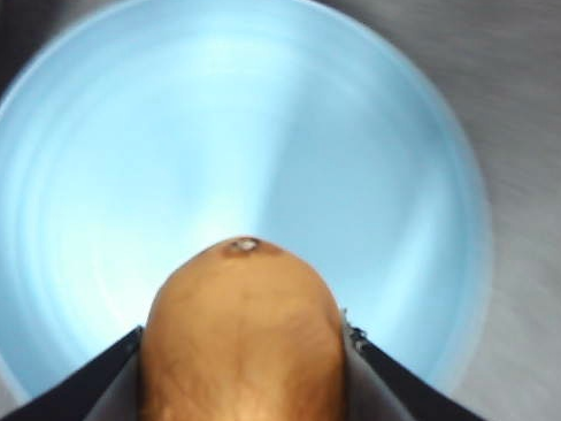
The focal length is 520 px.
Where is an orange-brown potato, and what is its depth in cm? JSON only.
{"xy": [243, 351], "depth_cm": 9.7}
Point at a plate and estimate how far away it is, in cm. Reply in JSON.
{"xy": [202, 114], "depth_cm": 21.3}
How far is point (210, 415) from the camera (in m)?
0.094
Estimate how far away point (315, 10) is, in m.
0.191
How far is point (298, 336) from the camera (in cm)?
10.2
